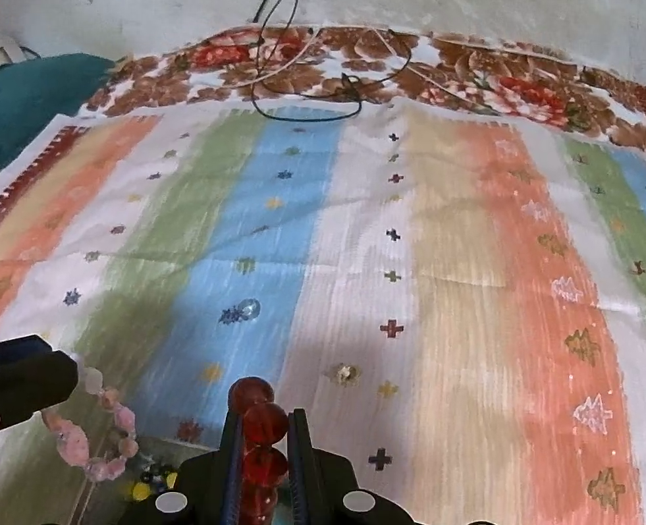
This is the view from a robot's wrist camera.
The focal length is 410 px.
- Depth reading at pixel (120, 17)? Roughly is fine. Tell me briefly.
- I'd estimate 86 cm.
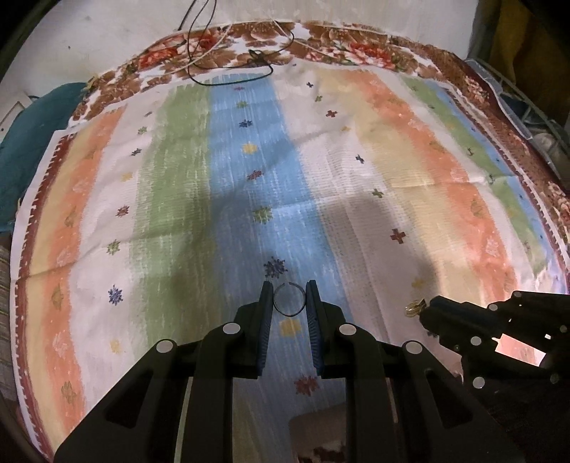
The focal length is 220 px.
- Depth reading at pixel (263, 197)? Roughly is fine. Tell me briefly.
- I'd estimate 24 cm.
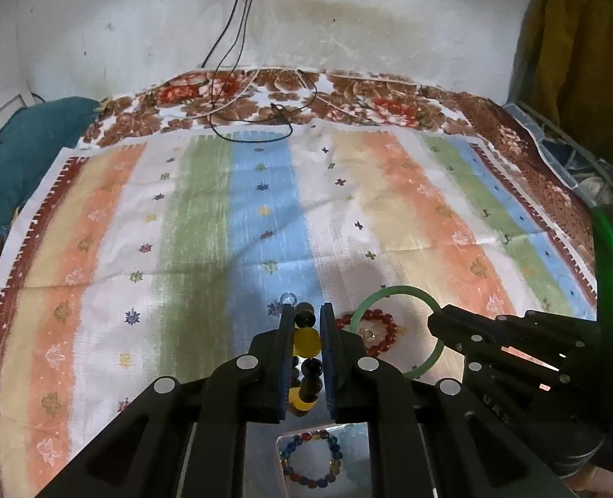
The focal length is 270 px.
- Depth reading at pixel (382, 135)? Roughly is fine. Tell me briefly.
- I'd estimate 64 cm.
